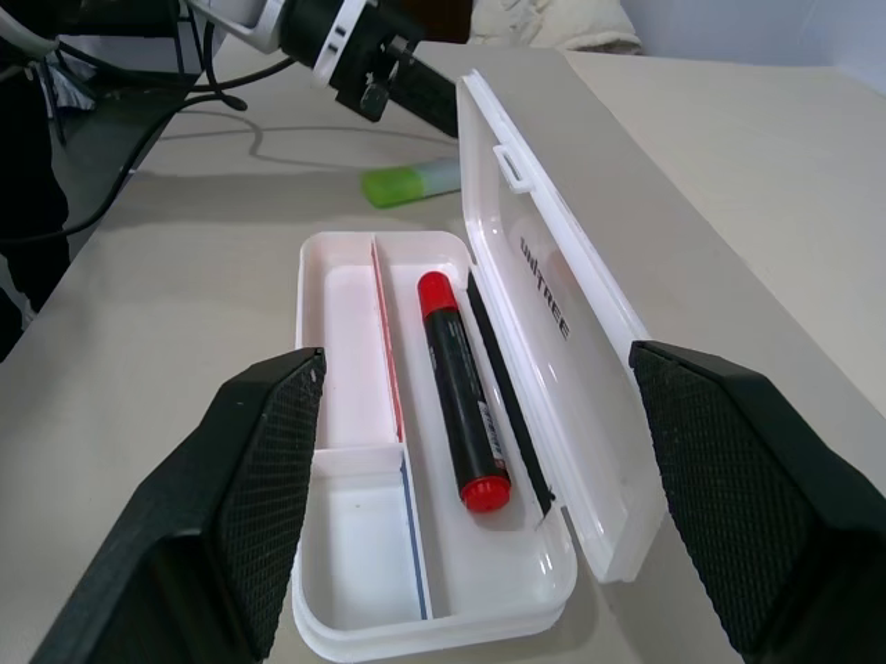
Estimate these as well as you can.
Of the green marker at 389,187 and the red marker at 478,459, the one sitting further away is the green marker.
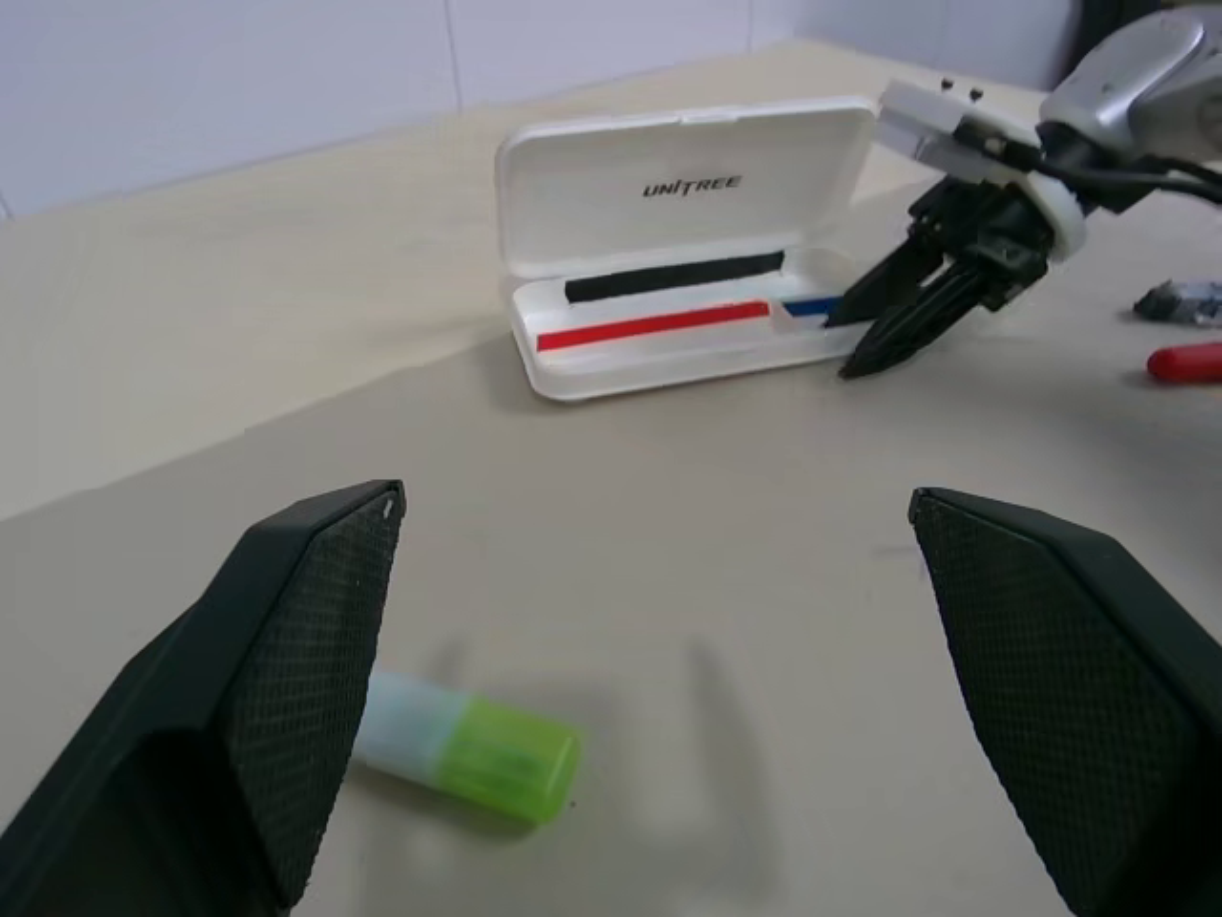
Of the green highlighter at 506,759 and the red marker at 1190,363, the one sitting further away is the red marker.
